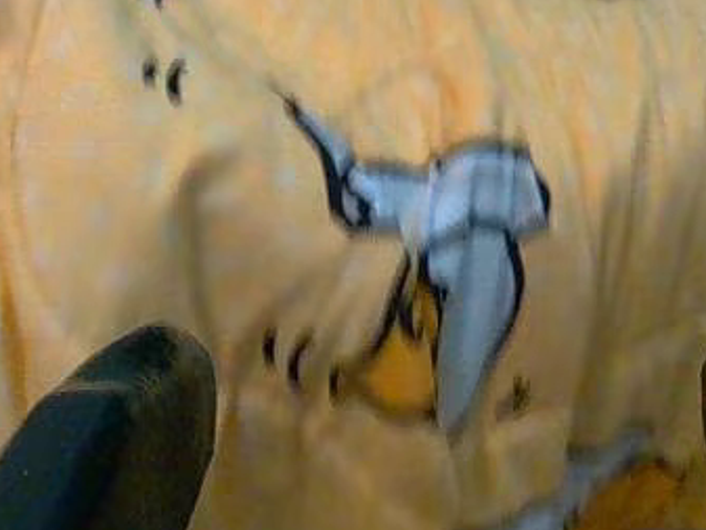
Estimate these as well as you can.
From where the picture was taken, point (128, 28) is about 36.4 centimetres away.
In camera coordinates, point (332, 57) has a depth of 45.0 centimetres.
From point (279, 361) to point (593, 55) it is 26.8 centimetres.
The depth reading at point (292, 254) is 34.2 centimetres.
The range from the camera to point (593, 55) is 48.8 centimetres.
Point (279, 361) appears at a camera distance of 36.2 centimetres.
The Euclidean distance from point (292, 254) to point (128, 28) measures 12.1 centimetres.
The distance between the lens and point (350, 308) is 34.9 centimetres.
